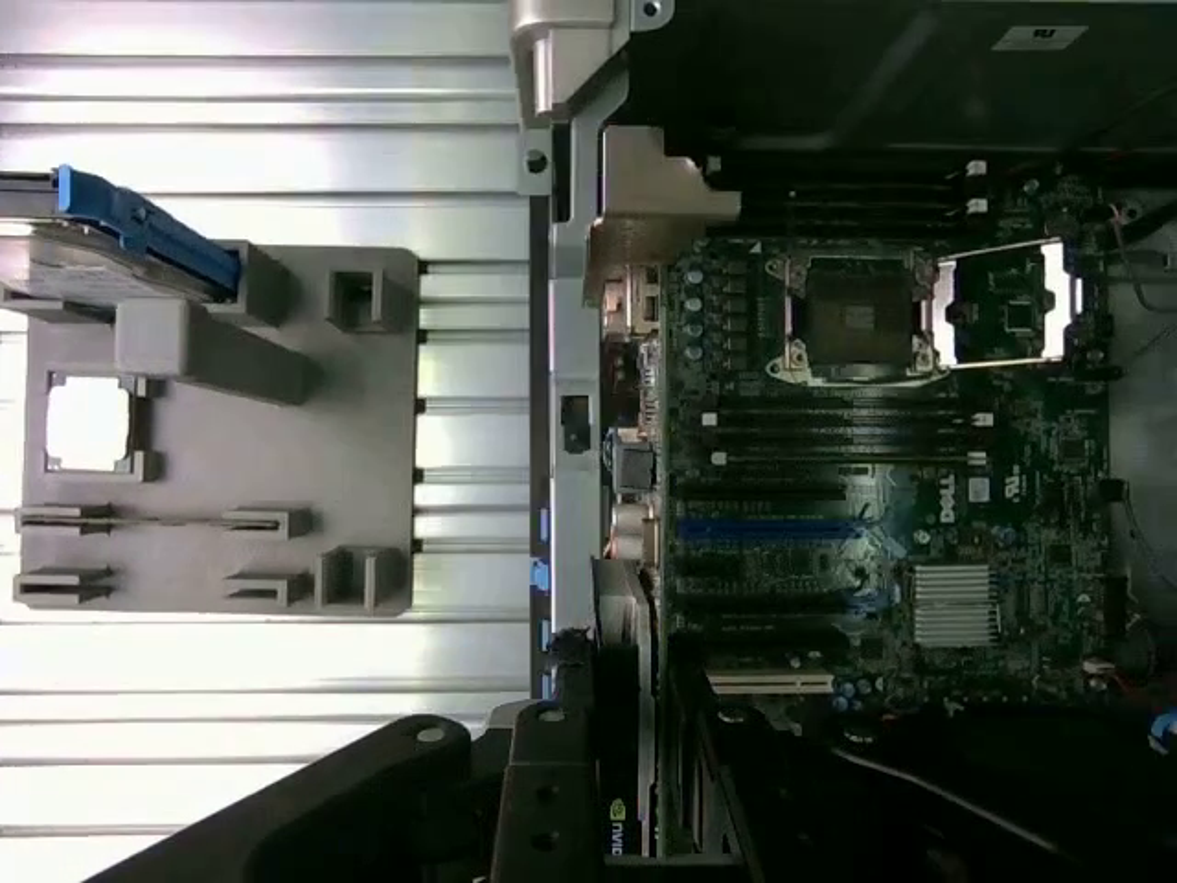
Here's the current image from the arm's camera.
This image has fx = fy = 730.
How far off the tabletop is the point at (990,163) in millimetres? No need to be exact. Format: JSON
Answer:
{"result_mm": 17}
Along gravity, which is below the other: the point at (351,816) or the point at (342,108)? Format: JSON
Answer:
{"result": "point at (342,108)"}
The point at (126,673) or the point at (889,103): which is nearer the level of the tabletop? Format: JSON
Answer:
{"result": "point at (126,673)"}
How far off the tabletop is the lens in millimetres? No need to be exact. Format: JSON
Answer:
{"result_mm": 409}
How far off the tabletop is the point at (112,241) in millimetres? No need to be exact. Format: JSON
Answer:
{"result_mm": 138}
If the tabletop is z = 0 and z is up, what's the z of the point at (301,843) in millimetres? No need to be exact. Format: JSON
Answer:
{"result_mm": 330}
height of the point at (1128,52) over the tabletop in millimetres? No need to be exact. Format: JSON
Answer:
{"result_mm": 108}
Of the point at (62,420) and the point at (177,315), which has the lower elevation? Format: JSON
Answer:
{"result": "point at (62,420)"}
